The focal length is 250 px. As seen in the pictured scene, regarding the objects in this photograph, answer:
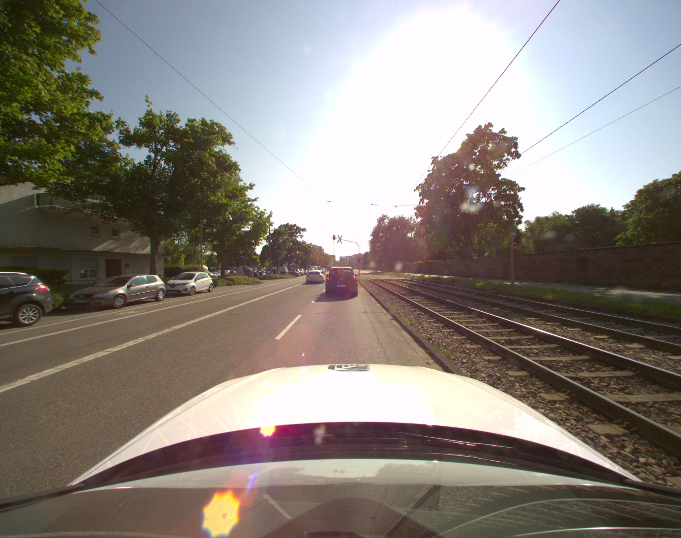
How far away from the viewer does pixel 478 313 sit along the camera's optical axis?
8.32 m

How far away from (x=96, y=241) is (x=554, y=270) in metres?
34.9

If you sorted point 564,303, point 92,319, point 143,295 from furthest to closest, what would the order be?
point 143,295
point 564,303
point 92,319

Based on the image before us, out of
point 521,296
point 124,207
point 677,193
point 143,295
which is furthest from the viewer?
point 677,193

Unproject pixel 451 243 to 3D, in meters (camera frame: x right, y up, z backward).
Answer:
(13.21, 2.98, -31.72)

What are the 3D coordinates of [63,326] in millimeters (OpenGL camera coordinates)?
(-8352, -1738, -7557)

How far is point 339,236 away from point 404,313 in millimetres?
29780

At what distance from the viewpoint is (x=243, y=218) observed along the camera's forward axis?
2701 cm

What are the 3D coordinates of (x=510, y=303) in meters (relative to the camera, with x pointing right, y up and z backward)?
(6.94, -1.48, -10.72)

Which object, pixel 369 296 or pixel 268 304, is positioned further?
pixel 369 296

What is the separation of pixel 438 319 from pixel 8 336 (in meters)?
11.6

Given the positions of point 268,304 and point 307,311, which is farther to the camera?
point 268,304

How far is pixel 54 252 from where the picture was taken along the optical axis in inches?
718

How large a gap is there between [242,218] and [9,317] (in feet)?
67.4

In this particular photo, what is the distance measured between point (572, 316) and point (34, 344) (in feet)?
45.5

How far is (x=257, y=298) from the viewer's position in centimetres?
1292

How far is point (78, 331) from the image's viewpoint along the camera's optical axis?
6.93 meters

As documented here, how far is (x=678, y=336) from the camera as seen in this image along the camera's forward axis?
18.0 feet

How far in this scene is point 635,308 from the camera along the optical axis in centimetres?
737

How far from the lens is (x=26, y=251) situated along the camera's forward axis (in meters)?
16.8

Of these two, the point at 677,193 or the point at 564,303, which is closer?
the point at 564,303

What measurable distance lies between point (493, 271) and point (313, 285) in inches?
678

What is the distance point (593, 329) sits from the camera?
5.99 meters
